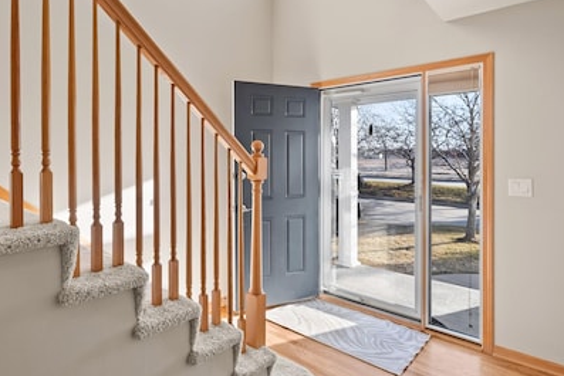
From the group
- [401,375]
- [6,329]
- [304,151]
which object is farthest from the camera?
[304,151]

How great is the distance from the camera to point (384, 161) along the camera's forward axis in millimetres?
3888

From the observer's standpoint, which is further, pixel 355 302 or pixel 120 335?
pixel 355 302

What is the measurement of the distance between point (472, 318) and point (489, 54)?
74.4 inches

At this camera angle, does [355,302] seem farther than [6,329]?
Yes

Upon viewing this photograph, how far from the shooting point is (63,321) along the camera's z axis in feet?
4.02

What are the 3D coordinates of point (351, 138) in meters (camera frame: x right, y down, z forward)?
(0.62, -0.47, 4.07)

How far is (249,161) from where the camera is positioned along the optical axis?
85.4 inches

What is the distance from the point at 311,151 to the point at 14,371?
127 inches

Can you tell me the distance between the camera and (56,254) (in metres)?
1.18

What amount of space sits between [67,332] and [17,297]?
0.22m

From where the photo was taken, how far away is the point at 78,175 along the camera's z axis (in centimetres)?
266

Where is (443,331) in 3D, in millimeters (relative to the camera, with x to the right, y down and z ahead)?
(1175, 1063, 3496)

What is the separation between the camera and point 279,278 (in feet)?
12.7

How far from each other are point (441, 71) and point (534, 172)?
3.08 ft

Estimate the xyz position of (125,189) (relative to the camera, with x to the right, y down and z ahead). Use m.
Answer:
(-1.18, 0.01, 3.03)

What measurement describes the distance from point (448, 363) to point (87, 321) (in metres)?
2.55

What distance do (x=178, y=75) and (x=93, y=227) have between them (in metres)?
0.68

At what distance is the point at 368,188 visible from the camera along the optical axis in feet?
13.2

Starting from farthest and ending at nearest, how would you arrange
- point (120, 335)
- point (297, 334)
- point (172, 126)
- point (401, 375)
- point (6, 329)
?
1. point (297, 334)
2. point (401, 375)
3. point (172, 126)
4. point (120, 335)
5. point (6, 329)

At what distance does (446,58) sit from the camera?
3.28 m

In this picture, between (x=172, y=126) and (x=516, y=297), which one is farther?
(x=516, y=297)

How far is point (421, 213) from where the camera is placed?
3600mm
